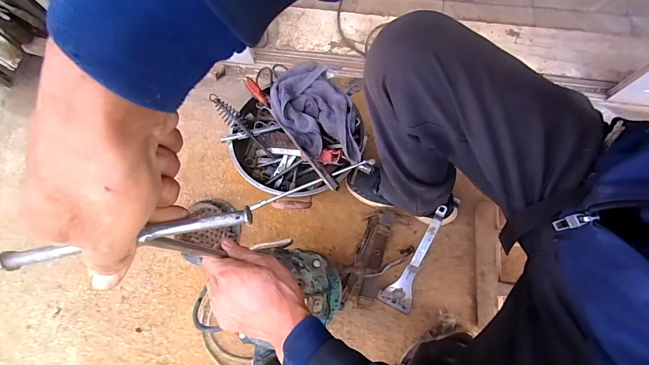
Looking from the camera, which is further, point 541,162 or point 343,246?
point 343,246

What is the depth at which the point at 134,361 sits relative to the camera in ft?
2.58

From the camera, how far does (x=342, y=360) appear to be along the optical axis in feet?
0.94

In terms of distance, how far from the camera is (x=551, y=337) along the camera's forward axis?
0.36 m

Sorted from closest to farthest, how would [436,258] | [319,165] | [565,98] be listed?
1. [565,98]
2. [319,165]
3. [436,258]

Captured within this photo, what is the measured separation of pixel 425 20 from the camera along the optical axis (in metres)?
0.37

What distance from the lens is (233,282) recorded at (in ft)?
1.08

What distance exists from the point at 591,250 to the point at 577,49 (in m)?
1.22

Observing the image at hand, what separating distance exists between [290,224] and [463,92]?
0.60 m

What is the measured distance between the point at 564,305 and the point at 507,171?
0.17 m

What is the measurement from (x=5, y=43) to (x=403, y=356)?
1.55 m

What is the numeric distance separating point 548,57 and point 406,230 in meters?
0.84

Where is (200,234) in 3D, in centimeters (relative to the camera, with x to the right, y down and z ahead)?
(-34.2, 14.4, 85.6)

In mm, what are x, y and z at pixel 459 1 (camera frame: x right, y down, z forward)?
(580, -773, 1327)

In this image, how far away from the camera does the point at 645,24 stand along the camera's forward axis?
1168 mm

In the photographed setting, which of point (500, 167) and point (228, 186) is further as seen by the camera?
point (228, 186)

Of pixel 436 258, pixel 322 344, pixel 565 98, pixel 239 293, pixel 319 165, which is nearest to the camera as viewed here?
pixel 322 344

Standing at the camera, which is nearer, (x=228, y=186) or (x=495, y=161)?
(x=495, y=161)

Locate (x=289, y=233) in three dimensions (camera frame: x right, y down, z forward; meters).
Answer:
(-0.097, 0.140, 0.848)

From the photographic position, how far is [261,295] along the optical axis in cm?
33.1

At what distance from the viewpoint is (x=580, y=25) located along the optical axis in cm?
115.5

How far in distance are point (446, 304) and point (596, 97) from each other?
2.753ft

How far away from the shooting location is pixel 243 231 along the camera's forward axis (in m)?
0.85
